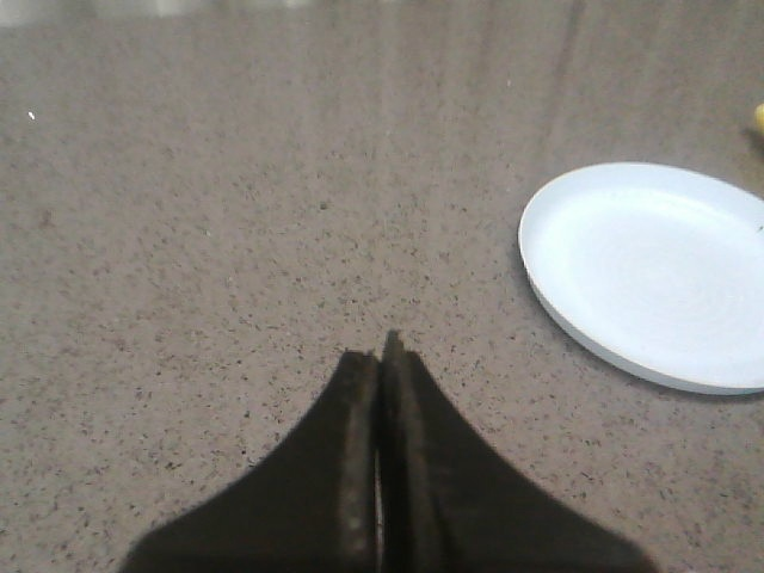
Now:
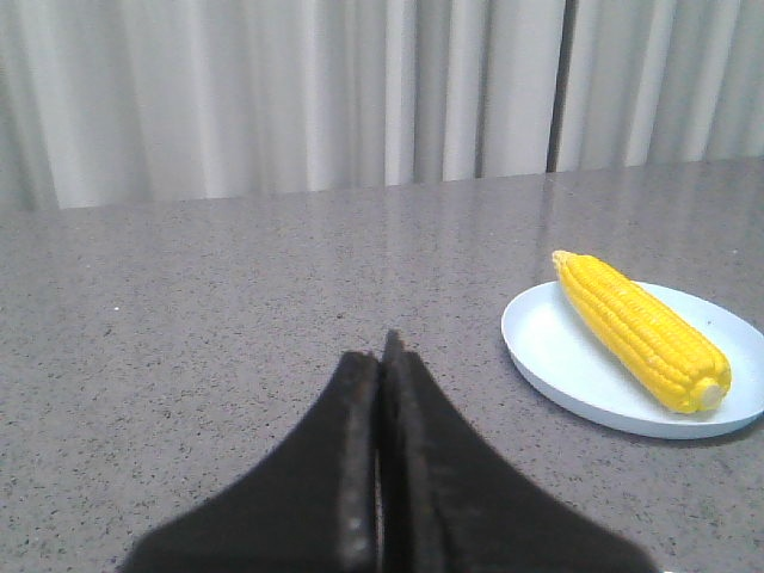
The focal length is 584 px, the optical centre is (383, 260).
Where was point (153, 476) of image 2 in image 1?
[106, 433]
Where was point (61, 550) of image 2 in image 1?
[3, 532]
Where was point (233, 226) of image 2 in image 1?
[192, 61]
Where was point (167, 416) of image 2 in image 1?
[120, 347]
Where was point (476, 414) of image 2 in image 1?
[482, 352]
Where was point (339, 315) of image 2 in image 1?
[323, 205]
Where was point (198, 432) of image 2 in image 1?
[158, 371]
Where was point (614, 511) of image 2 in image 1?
[634, 488]
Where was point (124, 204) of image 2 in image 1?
[57, 23]
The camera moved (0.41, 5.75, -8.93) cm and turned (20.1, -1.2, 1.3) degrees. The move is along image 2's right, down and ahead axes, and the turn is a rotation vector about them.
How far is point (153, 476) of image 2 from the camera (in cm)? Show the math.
In image 1: (106, 433)
Lens distortion: small
With the camera's turn undone = (106, 433) rotated by (-20.1, 1.2, -1.3) degrees = (76, 698)
Shift in y = 698 − 476 = 222 px
Pixels from centre = 698 − 260 = 438 px
Depth = (focal length × move down − pixels from centre × move ahead) / shift = (584 × 5.75 − 438 × (-8.93)) / 222 = (3358 − (-3911.34)) / 222 = 7269.34 / 222 = 32.7 cm
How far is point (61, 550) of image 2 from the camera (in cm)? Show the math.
In image 1: (3, 532)
Lens distortion: small
With the camera's turn undone = (3, 532) rotated by (-20.1, 1.2, -1.3) degrees = (-74, 850)
Shift in y = 850 − 550 = 300 px
Pixels from centre = 850 − 260 = 590 px
Depth = (focal length × move down − pixels from centre × move ahead) / shift = (584 × 5.75 − 590 × (-8.93)) / 300 = (3358 − (-5268.7)) / 300 = 8626.7 / 300 = 28.8 cm
